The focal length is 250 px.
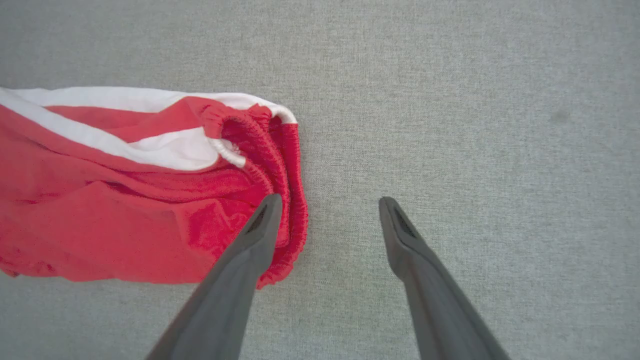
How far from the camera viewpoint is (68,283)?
0.177 meters

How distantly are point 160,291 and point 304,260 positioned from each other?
106 mm

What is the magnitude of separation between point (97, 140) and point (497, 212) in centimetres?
25.4

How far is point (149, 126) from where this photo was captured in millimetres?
152

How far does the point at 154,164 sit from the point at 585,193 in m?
0.265

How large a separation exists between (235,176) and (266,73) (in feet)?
0.254

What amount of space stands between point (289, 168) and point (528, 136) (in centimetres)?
15.2

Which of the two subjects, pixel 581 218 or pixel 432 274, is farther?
pixel 581 218

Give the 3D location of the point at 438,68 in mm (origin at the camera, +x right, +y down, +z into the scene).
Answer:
(80, -74, 164)

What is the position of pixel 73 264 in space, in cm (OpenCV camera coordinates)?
(-17.5, 6.1, 16.8)

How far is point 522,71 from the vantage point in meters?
0.160

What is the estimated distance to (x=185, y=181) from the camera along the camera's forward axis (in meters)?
0.156

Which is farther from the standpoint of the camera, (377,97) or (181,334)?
(377,97)

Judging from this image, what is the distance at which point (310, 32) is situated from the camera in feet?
0.583

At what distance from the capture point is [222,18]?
18.9cm

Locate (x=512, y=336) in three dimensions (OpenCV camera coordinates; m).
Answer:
(0.111, 0.091, 0.138)

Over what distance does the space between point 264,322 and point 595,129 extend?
0.804 ft

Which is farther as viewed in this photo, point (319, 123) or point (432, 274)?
point (319, 123)

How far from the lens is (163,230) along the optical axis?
0.521ft

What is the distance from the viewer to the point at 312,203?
0.519 feet

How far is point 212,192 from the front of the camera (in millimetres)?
156
